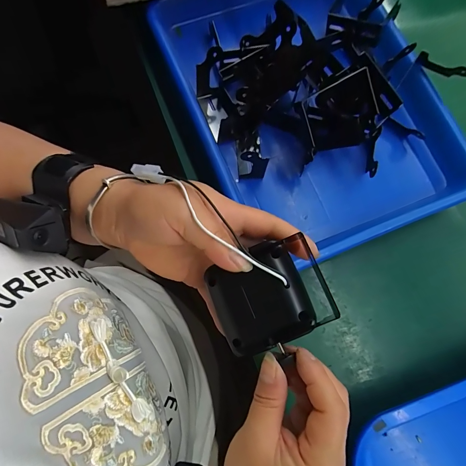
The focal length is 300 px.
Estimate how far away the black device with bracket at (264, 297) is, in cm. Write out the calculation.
Endpoints: (217, 317), (321, 272)
Real size ≈ 7.8 cm
Size in the image = √((321 - 217)² + (317 - 272)²) = 113 px
Distance = focal length · real size / size in the image = 300 · 7.8 / 113 = 20.7 cm
